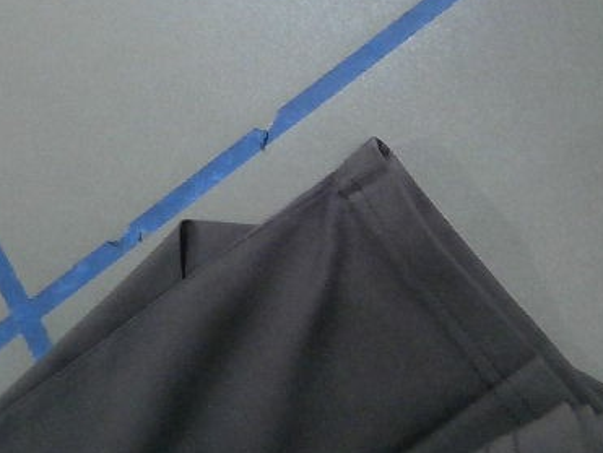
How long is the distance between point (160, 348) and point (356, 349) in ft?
0.258

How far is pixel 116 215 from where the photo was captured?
0.320 meters

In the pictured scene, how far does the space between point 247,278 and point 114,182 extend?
0.077m

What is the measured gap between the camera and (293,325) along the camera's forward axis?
289 mm

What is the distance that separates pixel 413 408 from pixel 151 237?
0.126 meters

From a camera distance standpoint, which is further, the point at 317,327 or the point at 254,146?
the point at 254,146

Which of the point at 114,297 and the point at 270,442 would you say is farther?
the point at 114,297

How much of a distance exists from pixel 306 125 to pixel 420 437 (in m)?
0.130

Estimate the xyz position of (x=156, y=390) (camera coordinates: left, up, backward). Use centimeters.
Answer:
(5.7, -6.4, -29.5)

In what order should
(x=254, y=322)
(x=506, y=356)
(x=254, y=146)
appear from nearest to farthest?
(x=506, y=356)
(x=254, y=322)
(x=254, y=146)

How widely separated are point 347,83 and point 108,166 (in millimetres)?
110

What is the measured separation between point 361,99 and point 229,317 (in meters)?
0.103

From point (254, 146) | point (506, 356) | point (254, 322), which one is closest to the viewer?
point (506, 356)

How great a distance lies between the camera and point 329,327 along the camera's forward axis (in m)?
0.286

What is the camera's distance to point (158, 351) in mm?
299

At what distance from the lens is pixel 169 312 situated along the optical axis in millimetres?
302

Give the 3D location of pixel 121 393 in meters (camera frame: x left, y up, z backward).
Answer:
(0.071, -0.066, -0.298)

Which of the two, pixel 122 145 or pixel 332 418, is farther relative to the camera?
pixel 122 145

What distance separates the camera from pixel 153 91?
0.332m

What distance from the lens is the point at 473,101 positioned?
11.70 inches

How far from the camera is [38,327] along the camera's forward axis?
12.41 inches

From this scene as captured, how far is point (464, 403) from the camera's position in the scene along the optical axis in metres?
0.268

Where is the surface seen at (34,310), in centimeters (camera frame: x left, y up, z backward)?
(11.3, -3.6, -31.8)
